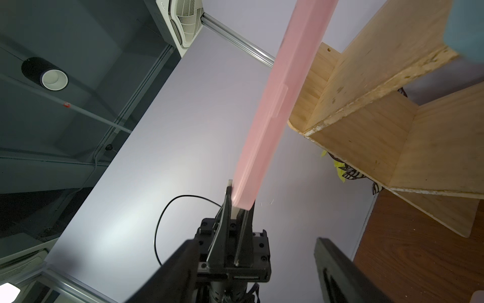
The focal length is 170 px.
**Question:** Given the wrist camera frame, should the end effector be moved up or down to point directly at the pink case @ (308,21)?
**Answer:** up

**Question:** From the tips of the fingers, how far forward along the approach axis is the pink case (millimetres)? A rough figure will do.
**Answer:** ~84 millimeters

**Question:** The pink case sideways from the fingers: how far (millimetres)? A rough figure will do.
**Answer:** right by 35 millimeters

